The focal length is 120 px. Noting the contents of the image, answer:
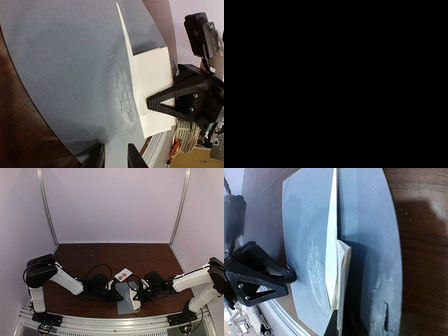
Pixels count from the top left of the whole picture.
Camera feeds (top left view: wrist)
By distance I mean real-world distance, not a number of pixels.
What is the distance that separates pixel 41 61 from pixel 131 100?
0.096 metres

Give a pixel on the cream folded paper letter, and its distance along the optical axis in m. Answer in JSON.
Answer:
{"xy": [154, 87], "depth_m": 0.133}

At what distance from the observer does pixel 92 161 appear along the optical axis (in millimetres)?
64

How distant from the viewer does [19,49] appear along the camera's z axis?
42mm

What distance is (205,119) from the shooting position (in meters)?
0.116

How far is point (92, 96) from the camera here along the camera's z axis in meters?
0.084

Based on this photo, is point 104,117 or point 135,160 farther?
point 104,117

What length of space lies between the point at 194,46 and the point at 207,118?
95mm

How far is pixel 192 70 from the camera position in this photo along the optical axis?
0.460 feet

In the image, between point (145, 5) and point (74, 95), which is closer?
point (74, 95)

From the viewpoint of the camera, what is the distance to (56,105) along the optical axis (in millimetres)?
62

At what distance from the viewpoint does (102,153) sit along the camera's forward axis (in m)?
0.080

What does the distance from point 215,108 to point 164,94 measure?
0.071 metres

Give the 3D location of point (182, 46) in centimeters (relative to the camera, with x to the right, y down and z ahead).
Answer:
(31.0, -18.8, 46.1)

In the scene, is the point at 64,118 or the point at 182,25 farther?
the point at 182,25

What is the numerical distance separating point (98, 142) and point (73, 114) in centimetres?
3.7

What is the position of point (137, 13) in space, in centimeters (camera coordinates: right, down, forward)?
(3.0, -9.9, 13.5)

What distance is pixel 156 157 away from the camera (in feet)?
0.953
